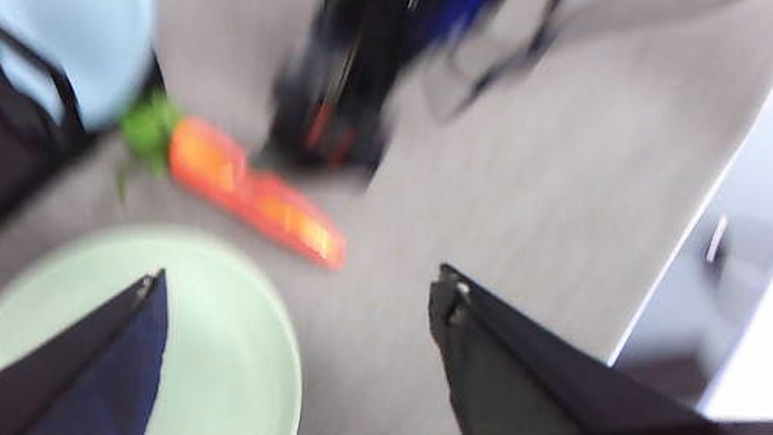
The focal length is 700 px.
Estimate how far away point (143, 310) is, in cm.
11.1
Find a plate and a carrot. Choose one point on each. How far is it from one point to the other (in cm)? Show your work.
Plate: pixel (215, 364), depth ≈ 42.5 cm
Carrot: pixel (252, 194), depth ≈ 47.5 cm
Gap across the image ≈ 10.1 cm
Depth gap = 47.5 − 42.5 = 5.0 cm
Distance = √(gap across the image² + depth gap²) = √(10.1² + 5.0²) = 11.3 cm
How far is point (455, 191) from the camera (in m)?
0.497
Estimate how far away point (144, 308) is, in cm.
11.2
